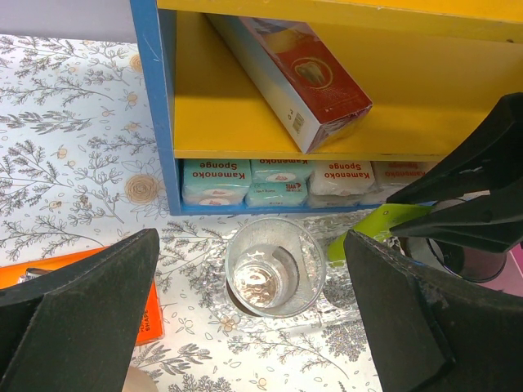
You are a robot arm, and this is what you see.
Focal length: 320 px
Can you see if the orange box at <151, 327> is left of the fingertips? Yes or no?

yes

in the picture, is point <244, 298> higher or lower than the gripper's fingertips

lower

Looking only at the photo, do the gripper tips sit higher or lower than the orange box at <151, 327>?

higher

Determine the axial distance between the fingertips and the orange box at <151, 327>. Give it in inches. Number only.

0.7

